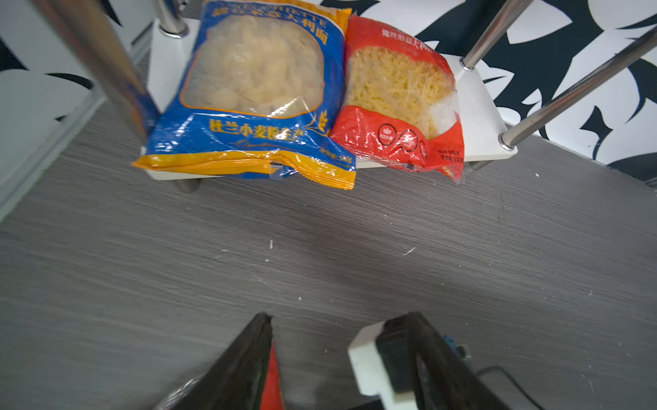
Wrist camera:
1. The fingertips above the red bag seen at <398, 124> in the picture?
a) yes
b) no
b
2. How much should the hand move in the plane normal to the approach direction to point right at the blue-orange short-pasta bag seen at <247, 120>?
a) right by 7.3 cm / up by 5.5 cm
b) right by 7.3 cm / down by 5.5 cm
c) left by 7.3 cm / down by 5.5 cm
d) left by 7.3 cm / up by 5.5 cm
d
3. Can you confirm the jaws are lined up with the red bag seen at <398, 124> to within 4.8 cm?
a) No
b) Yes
a
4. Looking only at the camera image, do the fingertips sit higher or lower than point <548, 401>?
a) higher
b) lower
a
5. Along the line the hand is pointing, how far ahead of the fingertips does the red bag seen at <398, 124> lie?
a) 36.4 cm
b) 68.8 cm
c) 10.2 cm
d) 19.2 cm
d
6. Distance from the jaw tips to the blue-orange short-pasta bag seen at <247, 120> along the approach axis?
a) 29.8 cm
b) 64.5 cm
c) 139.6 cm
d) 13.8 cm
d
